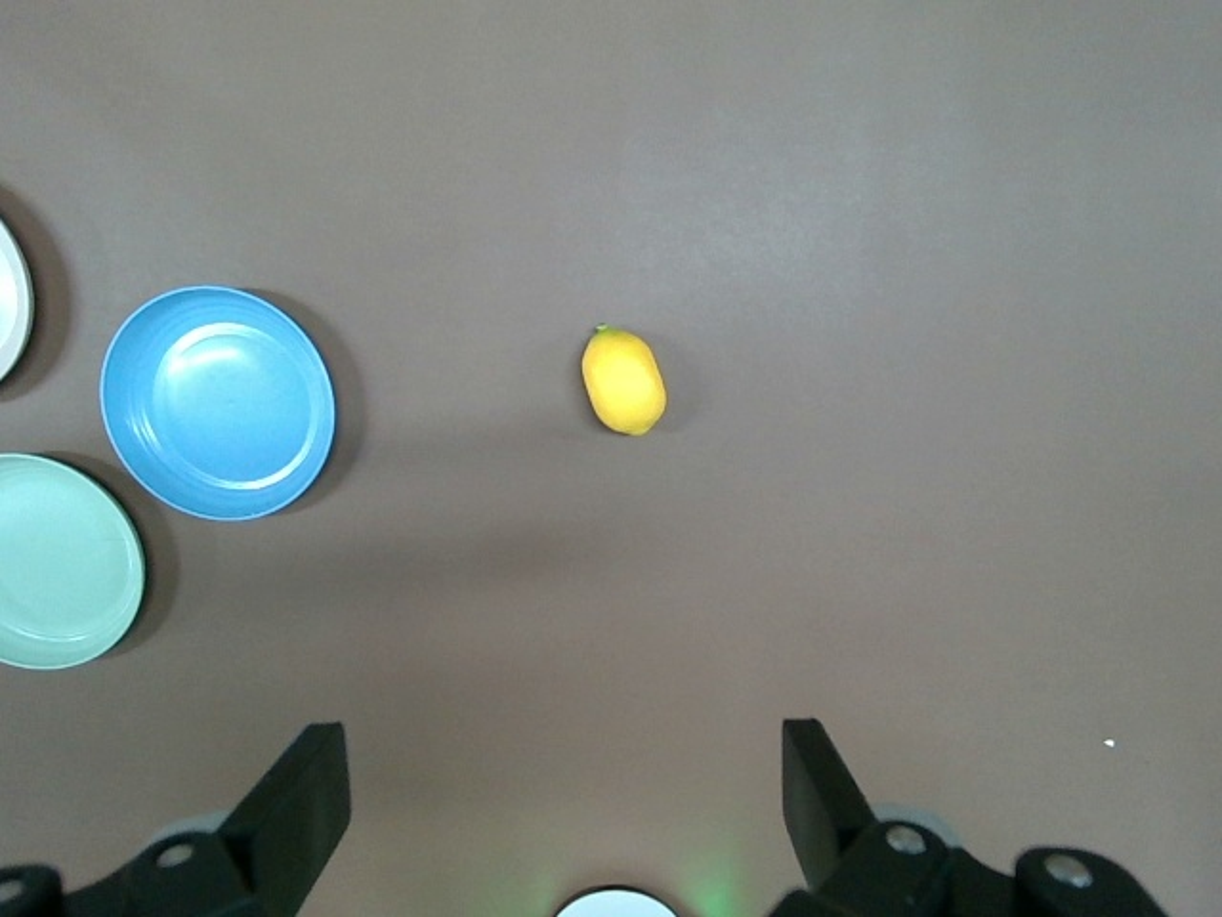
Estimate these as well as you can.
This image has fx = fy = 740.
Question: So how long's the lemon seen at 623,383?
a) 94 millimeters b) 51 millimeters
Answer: a

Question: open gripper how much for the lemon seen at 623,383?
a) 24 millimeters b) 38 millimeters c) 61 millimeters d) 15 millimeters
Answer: c

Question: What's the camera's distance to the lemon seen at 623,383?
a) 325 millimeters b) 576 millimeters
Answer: b

